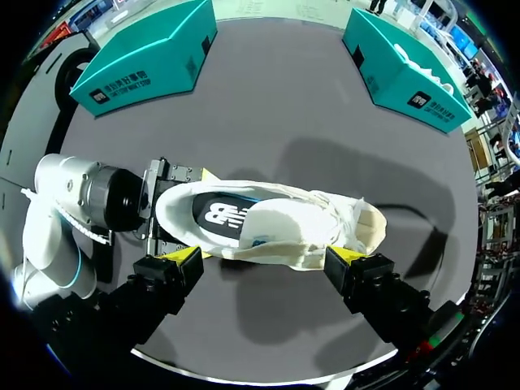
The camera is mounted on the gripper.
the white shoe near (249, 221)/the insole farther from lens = insole
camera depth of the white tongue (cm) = 15
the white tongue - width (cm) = 4
